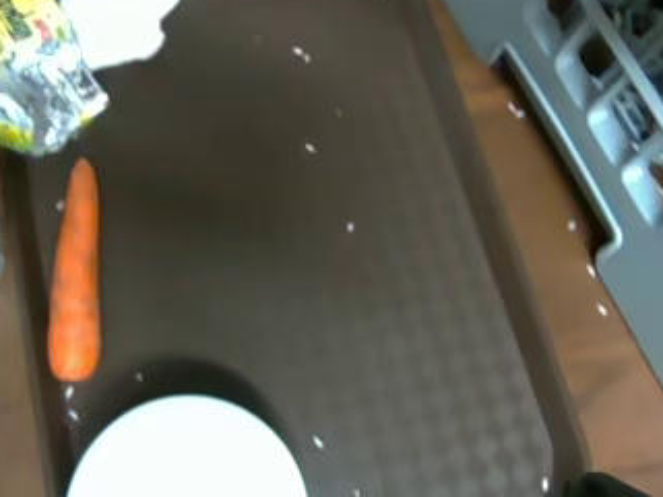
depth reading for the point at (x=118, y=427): 13 in
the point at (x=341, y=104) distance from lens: 18 in
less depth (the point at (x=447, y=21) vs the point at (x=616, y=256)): the point at (x=616, y=256)
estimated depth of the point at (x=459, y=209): 18 in
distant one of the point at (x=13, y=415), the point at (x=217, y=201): the point at (x=217, y=201)
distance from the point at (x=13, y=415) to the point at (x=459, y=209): 12 in
